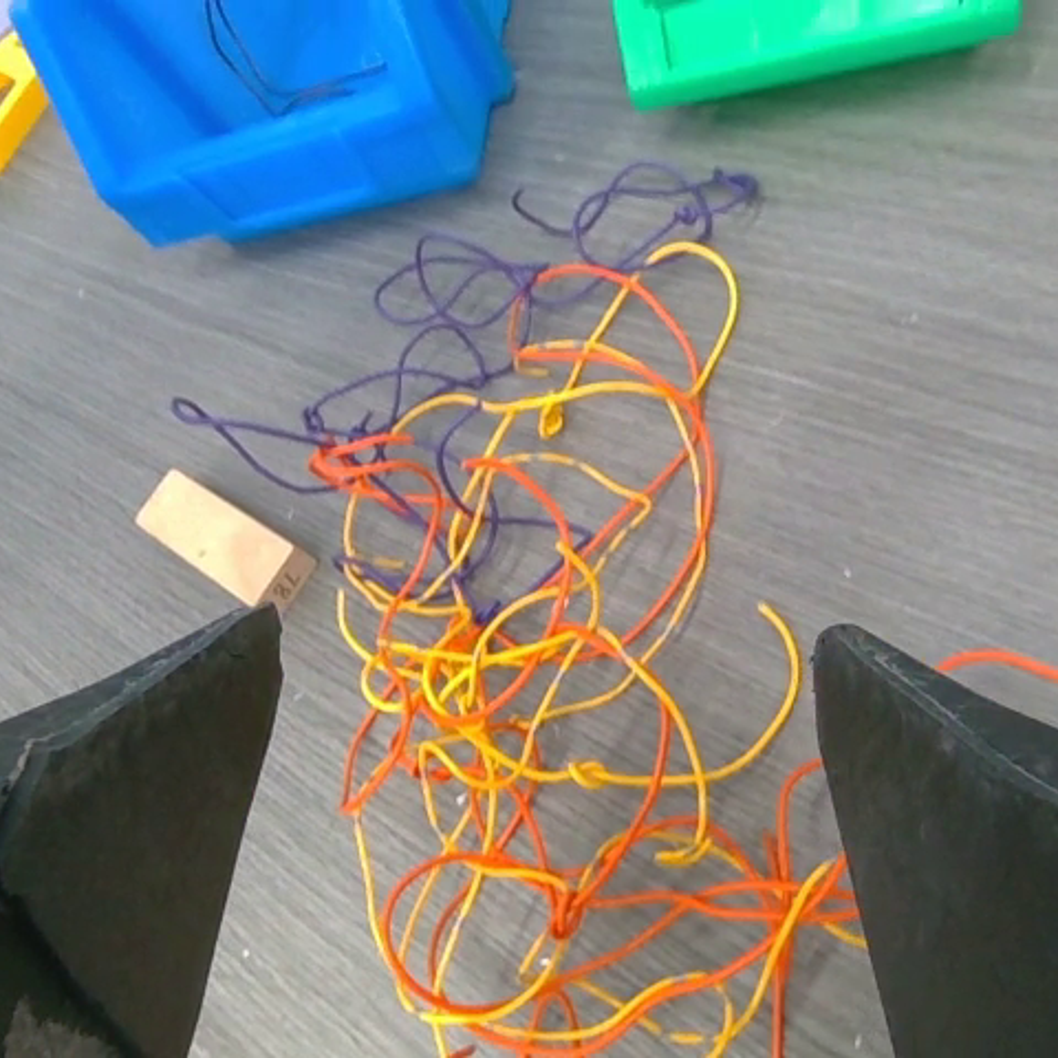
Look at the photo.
which of the blue bin seen at (x=247, y=78) and the small wooden block does the camera see from farther away
blue bin
Quick one: is the small wooden block under 1.9 inches wide? Write 1 for yes and 0 for no.
1
distance the blue bin seen at (x=247, y=78) and the small wooden block seen at (x=261, y=567)
Use inches.
10.3
